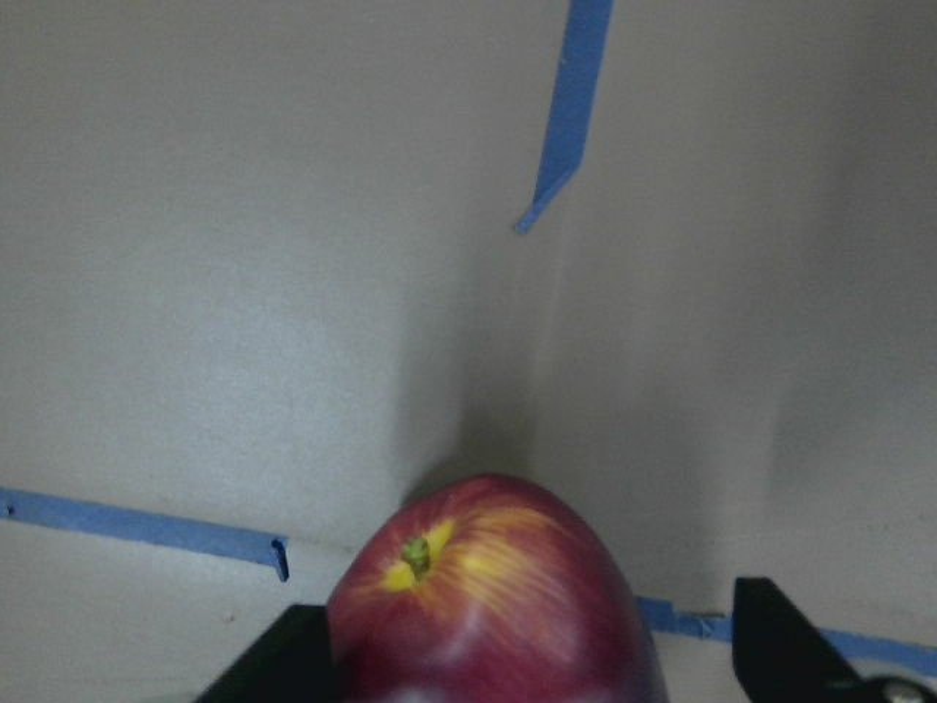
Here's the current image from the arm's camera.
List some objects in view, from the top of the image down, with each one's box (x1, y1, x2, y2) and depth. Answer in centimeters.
blue tape strip: [515, 0, 613, 233]; 16.0 cm
blue tape strip: [0, 486, 288, 581]; 19.4 cm
blue tape strip: [638, 598, 937, 677]; 19.1 cm

